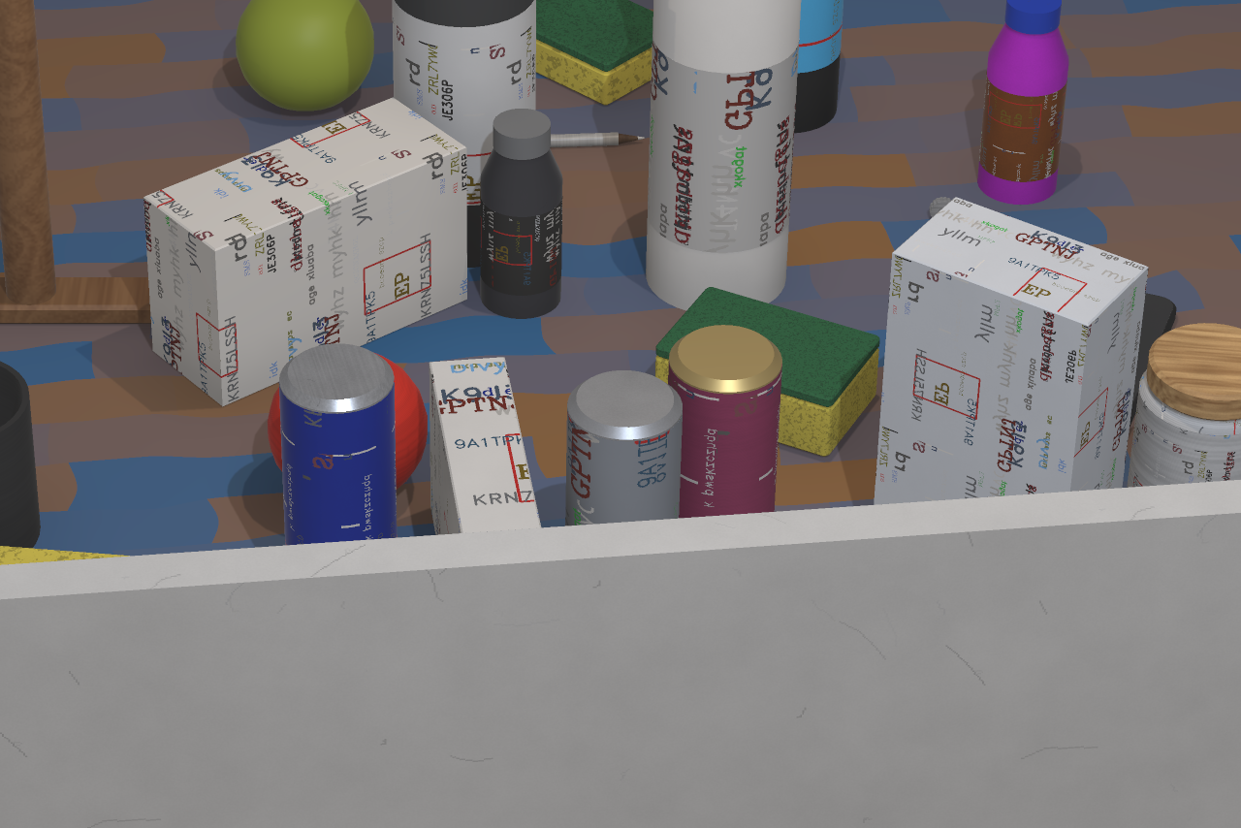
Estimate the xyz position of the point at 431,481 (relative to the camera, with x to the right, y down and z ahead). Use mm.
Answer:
(-93, 33, 1913)

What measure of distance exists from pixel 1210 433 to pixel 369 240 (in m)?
0.458

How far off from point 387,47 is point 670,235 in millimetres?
314

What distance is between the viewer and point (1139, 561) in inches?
57.16

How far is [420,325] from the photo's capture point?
2.061m

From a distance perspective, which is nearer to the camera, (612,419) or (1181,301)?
(612,419)

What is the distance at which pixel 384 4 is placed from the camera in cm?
233.5

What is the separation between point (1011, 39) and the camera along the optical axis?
212.0 centimetres

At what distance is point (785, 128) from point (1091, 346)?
1.042ft

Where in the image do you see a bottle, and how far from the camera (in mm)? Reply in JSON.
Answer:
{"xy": [521, 218], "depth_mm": 2031}

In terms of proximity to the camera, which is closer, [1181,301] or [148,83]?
[1181,301]

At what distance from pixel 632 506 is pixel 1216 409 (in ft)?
0.916

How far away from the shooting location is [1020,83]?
212.4 centimetres

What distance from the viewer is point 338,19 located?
219.4 cm

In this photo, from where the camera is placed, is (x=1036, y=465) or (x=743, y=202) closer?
(x=1036, y=465)

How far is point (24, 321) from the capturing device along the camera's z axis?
6.732 feet

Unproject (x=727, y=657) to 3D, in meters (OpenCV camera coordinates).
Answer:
(0.040, 0.091, 1.451)

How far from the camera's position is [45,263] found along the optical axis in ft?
6.686
